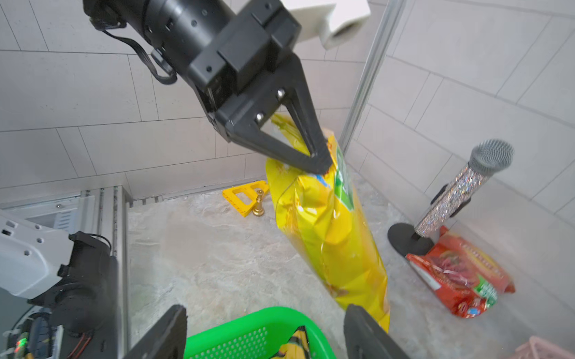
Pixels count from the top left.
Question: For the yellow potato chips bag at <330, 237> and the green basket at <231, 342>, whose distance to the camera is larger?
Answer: The green basket

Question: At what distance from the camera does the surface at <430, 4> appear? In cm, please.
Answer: ~59.8 cm

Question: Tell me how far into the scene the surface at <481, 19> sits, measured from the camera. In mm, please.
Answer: ~526 mm

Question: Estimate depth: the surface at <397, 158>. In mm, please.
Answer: ~716 mm

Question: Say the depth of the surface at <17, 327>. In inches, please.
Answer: ~12.2 in

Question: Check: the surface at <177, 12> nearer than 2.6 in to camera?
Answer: No

